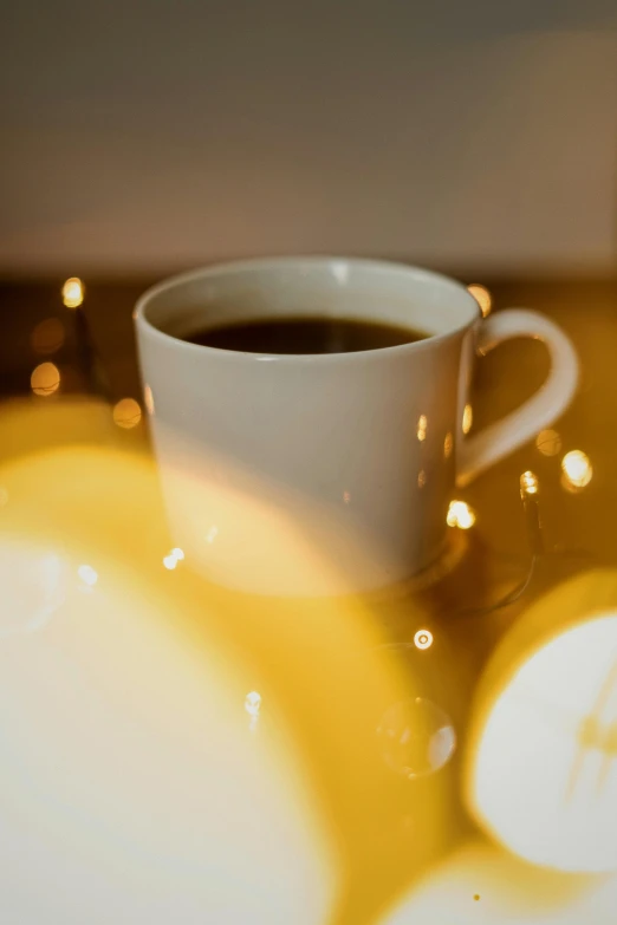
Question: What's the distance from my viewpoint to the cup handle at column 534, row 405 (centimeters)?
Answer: Its depth is about 30.9 cm.

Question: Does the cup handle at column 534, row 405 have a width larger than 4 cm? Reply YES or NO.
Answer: NO.

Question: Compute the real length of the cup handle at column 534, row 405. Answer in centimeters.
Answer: Probably 4.9 cm.

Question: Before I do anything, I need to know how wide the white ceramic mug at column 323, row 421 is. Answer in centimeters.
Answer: Probably around 8.2 cm.

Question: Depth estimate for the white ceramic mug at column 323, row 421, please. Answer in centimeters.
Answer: I'd estimate 27.0 cm.

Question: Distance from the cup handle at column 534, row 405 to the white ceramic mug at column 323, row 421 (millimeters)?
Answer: It comes to 68 mm.

